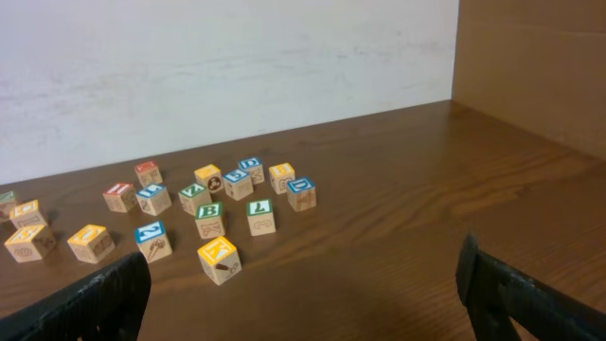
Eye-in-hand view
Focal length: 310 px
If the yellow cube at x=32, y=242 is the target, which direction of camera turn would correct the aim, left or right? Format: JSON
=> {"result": "left"}
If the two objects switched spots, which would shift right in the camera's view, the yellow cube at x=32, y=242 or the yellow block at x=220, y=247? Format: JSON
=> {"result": "the yellow cube"}
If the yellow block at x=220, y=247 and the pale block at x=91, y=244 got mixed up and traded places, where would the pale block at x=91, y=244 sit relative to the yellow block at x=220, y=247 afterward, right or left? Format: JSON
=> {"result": "right"}
